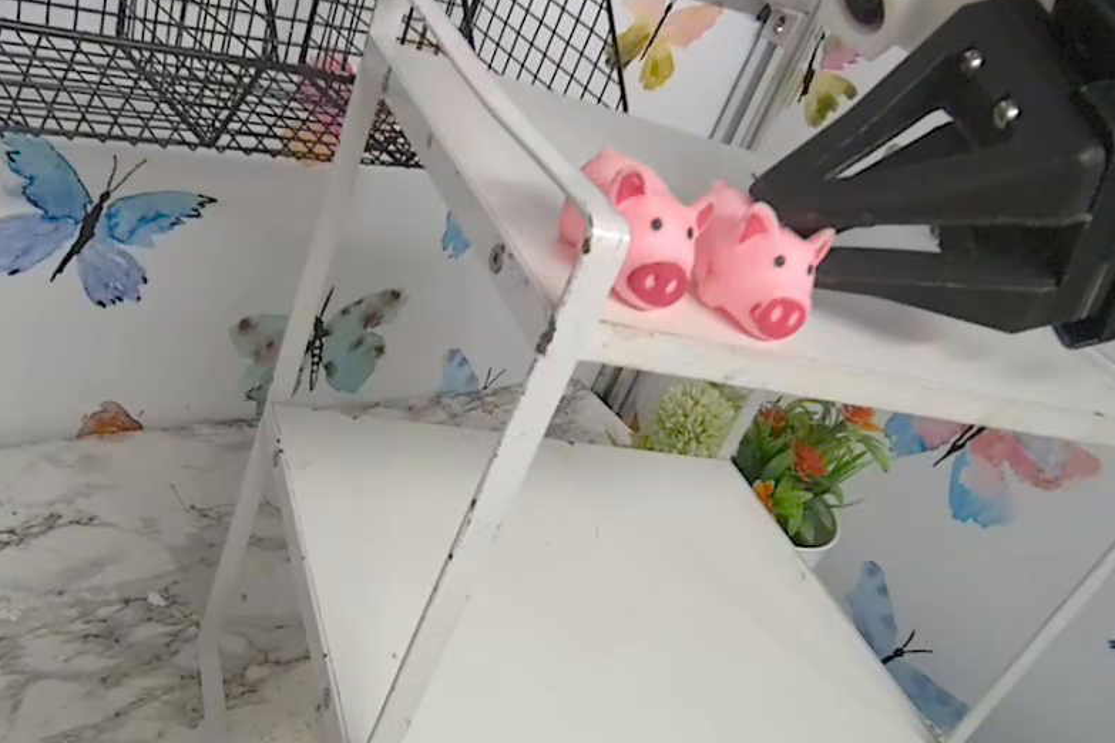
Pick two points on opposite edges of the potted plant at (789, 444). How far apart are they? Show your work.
Physical span ≈ 7.3 cm
Endpoints: (755, 420), (845, 486)
Span in pixels = √((845 − 755)² + (486 − 420)²) = 112 px
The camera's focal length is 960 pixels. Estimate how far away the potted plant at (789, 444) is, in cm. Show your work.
Depth = focal length × physical span ÷ span in pixels = 960 × 7.3 ÷ 112 = 62.6 cm
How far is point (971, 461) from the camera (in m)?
0.764
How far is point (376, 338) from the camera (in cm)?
76.8
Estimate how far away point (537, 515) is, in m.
0.471
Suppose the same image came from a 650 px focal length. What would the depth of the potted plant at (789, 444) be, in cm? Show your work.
Depth = focal length × physical span ÷ span in pixels = 650 × 7.3 ÷ 112 = 42.4 cm
